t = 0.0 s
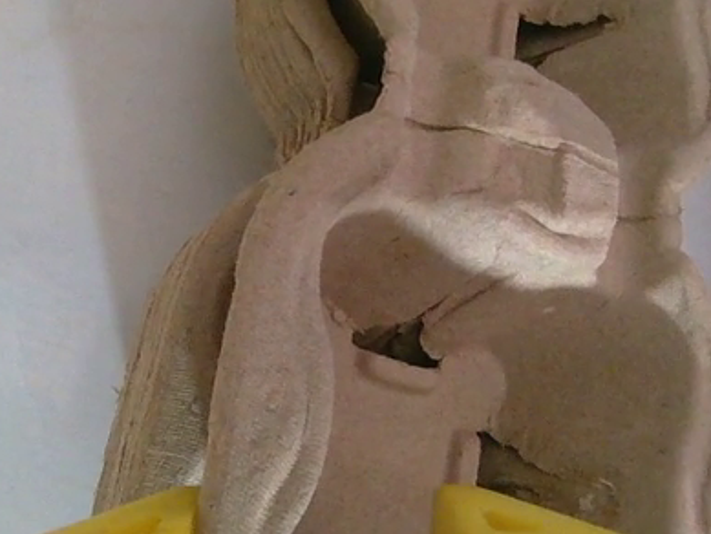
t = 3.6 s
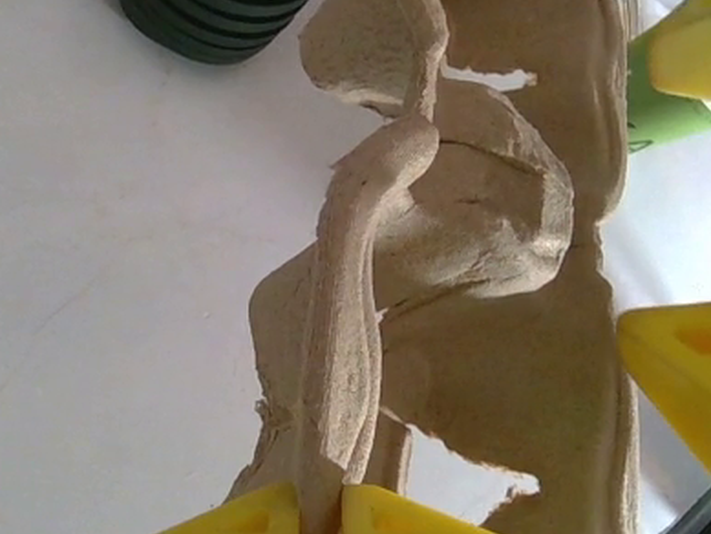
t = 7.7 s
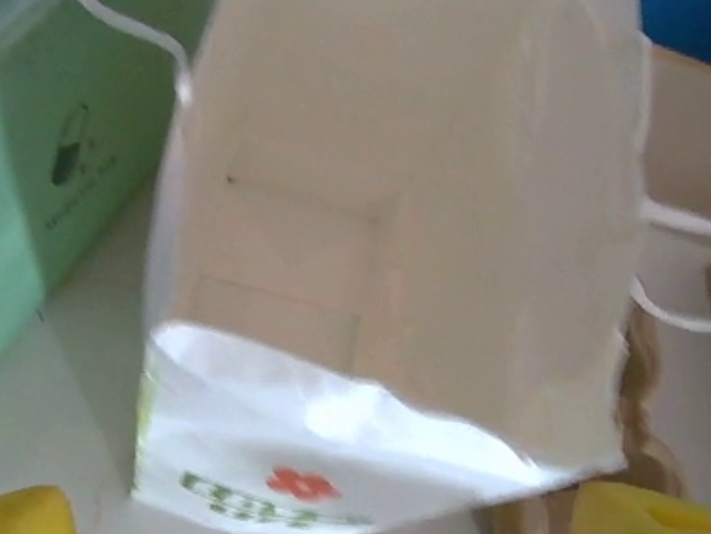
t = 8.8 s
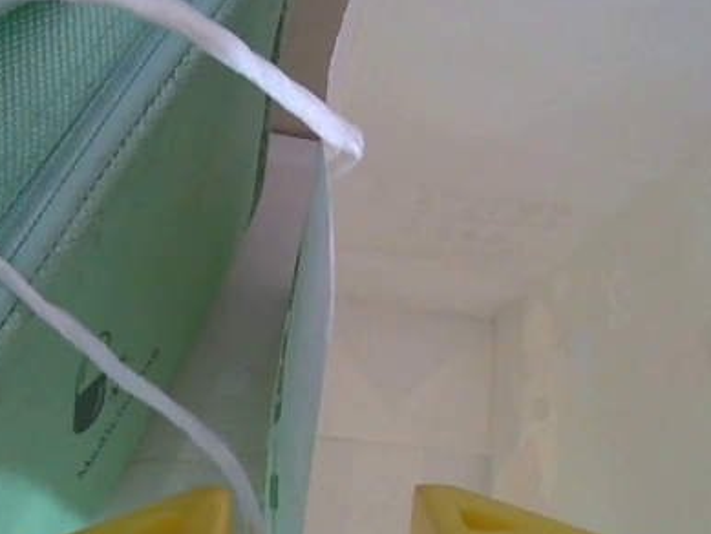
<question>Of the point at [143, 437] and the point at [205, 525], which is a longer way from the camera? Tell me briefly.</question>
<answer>I think the point at [143, 437].</answer>
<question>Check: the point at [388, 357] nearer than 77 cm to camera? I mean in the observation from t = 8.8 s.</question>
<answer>Yes</answer>
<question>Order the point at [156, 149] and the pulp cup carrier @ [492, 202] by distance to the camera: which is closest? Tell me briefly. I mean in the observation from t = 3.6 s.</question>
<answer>I'd say the pulp cup carrier @ [492, 202].</answer>
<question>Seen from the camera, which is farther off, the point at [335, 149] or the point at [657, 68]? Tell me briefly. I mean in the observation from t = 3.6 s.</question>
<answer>The point at [335, 149] is further away.</answer>
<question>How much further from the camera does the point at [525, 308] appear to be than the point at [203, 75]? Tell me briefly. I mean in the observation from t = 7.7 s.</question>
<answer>Roughly 6.6 cm farther from the camera.</answer>
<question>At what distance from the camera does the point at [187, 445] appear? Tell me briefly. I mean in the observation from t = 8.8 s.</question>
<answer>Close to 33.6 cm.</answer>
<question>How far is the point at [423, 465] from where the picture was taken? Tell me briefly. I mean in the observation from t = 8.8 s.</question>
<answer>Estimated at 35.7 cm.</answer>
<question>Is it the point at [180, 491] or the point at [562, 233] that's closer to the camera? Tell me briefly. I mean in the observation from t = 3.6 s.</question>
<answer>Going with the point at [562, 233].</answer>
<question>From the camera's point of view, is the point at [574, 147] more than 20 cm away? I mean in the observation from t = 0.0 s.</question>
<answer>No</answer>
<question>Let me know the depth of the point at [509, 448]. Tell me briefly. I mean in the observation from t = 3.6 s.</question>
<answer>Around 15.9 cm.</answer>
